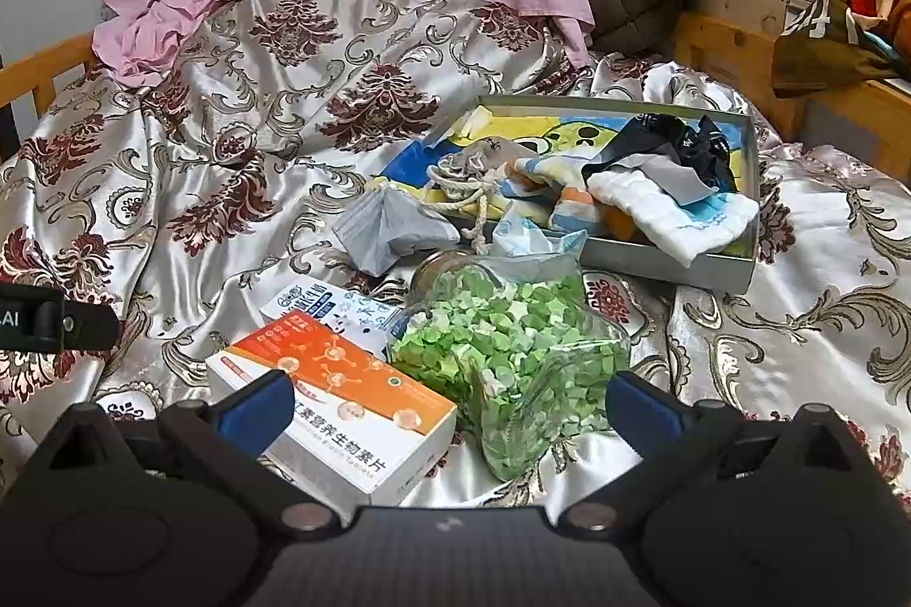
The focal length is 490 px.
Input: Is the beige drawstring pouch at <471, 169> nearer to the camera than the white cloth at <679, 215>, or the other way round?
Output: Should be the white cloth.
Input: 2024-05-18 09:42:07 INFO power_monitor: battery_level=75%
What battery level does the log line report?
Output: The log line reports a battery level of 75%.
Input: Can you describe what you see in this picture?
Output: Past my dark gripper, a bed with a shiny floral cover holds an orange and white box, a clear bag of small green pieces, and a shallow open box with cloth items in it.
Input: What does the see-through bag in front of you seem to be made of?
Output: It seems to be made of clear, flexible plastic.
Input: Camera-to-grey box at <668, 261> range (m)? Round it.
Output: The depth is 0.34 m.
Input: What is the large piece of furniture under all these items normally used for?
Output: It is a bed, which is normally used for sleeping.
Input: More than 0.2 m wide: is that true of the object at <386, 228>?
Output: No
